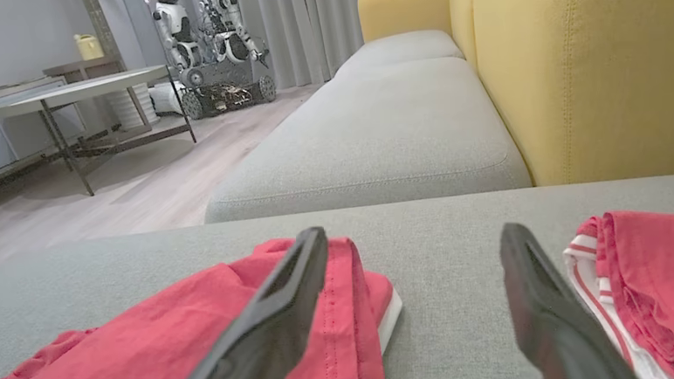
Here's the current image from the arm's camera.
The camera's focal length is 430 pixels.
Find out if the surface at (329, 41) is farther than 9 metres from the camera
A. Yes
B. No
Answer: B.
Find out if the surface at (208, 80) is farther than 4.4 metres from the camera
A. No
B. Yes
Answer: A.
Find out if the surface at (106, 58) is farther than 7 metres from the camera
A. Yes
B. No
Answer: B.
Find out if the surface at (564, 65) is farther than 0.2 metres from the camera
A. No
B. Yes
Answer: B.
Find out if the surface at (216, 141) is farther than 1.8 metres from the camera
A. No
B. Yes
Answer: B.
Find out if the surface at (129, 34) is farther than 2 metres from the camera
A. No
B. Yes
Answer: B.
